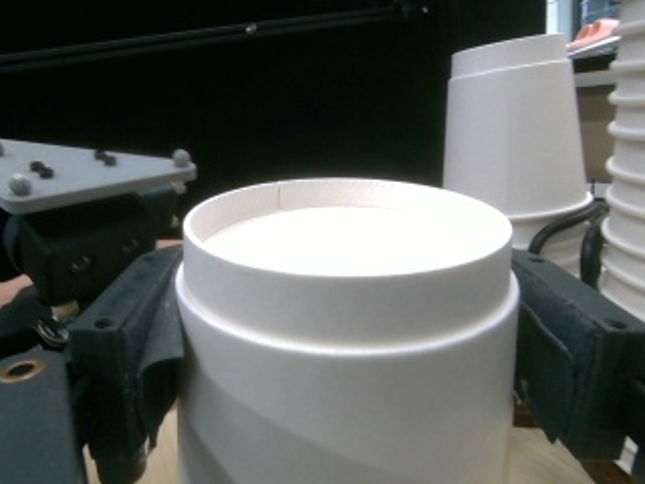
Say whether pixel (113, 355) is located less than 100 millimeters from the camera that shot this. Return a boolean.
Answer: true
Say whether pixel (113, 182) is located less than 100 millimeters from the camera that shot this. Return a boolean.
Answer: false
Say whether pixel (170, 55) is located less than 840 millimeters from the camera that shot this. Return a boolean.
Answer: false
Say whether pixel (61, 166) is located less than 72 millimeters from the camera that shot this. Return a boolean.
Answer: false
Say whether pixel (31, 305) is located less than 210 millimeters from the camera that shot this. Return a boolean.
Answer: true
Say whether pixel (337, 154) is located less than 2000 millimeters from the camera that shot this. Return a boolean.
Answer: true
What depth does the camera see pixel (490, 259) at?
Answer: about 69 millimeters
